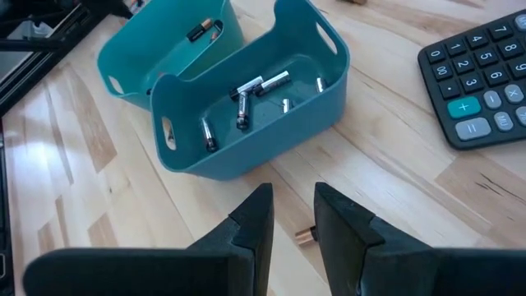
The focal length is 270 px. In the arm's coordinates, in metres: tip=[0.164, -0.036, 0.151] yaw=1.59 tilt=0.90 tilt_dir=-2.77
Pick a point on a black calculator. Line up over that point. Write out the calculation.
Black calculator: pixel (472, 64)
Where the gripper would land: (348, 244)
Gap right in the picture ≈ 0.132 m
Gap up in the picture ≈ 0.144 m
Picture right, in the arm's axes = (cos(yaw), sin(yaw)) = (cos(1.59), sin(1.59)) = (-0.019, 1.000)
Picture up, in the arm's axes = (-sin(yaw), cos(yaw)) = (-1.000, -0.019)
Move = gap right · picture right + gap up · picture up = 0.132 · (-0.019, 1.000) + 0.144 · (-1.000, -0.019) = (-0.147, 0.129) m
New position = tip + move = (0.164, -0.036) + (-0.147, 0.129) = (0.017, 0.093) m
Length of the move = √((-0.147)² + 0.129²) = 0.196 m
Already lined up (within 0.02 m)? 0.196 ≥ 0.02, so no
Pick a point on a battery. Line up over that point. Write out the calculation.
Battery: pixel (278, 80)
Where the gripper would land: (348, 244)
Gap right in the picture ≈ -0.056 m
Gap up in the picture ≈ 0.192 m
Picture right, in the arm's axes = (cos(yaw), sin(yaw)) = (cos(1.59), sin(1.59)) = (-0.019, 1.000)
Picture up, in the arm's axes = (-sin(yaw), cos(yaw)) = (-1.000, -0.019)
Move = gap right · picture right + gap up · picture up = -0.056 · (-0.019, 1.000) + 0.192 · (-1.000, -0.019) = (-0.191, -0.060) m
New position = tip + move = (0.164, -0.036) + (-0.191, -0.060) = (-0.027, -0.096) m
Length of the move = √((-0.191)² + (-0.060)²) = 0.200 m
Already lined up (within 0.02 m)? 0.200 ≥ 0.02, so no
